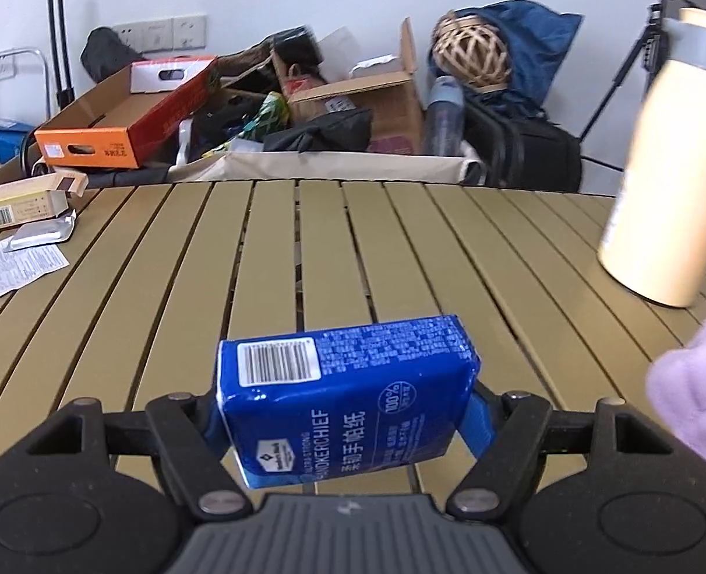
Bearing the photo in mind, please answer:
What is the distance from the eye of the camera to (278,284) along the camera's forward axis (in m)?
0.392

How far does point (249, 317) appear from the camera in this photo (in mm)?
349

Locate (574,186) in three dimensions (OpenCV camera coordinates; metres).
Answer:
(0.490, -0.216, 0.856)

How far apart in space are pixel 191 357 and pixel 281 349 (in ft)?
0.717

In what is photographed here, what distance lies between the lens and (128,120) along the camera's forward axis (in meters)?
0.729

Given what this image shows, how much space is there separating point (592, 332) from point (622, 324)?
0.151ft

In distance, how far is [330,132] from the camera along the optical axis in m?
0.618

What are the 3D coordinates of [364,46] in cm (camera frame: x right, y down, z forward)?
(3.1, -60.8, 98.6)

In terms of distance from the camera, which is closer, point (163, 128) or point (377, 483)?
point (377, 483)

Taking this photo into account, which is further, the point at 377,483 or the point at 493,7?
the point at 493,7

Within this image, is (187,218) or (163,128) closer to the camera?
(187,218)

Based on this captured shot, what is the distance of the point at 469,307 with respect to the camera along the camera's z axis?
1.248 ft

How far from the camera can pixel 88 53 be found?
0.821 metres

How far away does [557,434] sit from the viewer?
9.1 cm

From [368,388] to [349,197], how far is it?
0.474 m

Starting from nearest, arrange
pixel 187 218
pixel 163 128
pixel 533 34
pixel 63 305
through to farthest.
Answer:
pixel 63 305
pixel 187 218
pixel 163 128
pixel 533 34

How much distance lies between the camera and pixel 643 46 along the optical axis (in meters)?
0.809

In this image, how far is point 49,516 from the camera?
48 mm

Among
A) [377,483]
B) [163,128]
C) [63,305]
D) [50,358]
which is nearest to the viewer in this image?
[377,483]

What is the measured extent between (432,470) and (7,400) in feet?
1.004

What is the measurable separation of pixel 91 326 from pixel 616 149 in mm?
1457

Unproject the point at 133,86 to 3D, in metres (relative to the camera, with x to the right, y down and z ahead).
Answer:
(-0.498, -0.448, 0.817)

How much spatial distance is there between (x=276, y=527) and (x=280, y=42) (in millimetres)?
956
